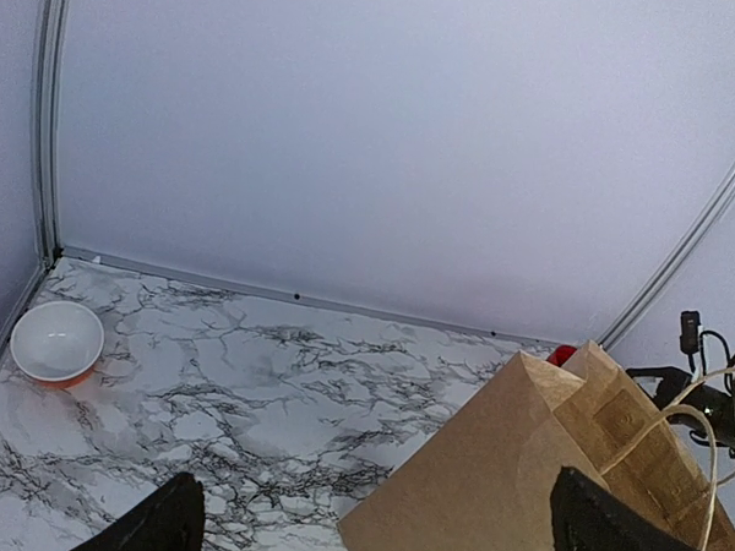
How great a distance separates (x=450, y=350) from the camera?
2.338ft

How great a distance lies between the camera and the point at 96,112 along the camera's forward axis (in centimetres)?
45.0

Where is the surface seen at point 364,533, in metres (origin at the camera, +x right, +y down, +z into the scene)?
(-0.004, 0.258, 0.359)

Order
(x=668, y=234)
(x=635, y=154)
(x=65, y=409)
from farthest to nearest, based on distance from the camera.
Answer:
1. (x=668, y=234)
2. (x=635, y=154)
3. (x=65, y=409)

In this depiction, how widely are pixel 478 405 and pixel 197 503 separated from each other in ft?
0.679

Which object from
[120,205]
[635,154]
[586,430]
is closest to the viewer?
[586,430]

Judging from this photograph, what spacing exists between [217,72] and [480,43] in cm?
34.1

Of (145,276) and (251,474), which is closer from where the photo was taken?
(251,474)

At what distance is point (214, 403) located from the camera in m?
0.467

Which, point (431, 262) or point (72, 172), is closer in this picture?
point (72, 172)

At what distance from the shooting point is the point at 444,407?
60.2cm

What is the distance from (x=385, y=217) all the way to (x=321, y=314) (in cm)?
18.5

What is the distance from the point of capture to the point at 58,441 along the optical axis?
0.338m

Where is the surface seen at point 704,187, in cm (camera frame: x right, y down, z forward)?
(71.6, -19.0, 66.3)

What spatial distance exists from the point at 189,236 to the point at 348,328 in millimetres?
292

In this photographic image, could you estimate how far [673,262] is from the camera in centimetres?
76.6

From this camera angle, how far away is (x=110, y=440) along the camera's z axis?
1.218 ft

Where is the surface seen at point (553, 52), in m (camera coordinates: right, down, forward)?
(0.259, -0.315, 0.483)

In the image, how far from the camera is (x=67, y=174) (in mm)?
494

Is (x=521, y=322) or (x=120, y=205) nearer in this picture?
(x=120, y=205)

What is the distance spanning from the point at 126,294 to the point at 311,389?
303 mm

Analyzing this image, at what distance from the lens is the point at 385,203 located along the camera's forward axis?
0.613 m

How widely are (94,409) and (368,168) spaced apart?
47.5cm
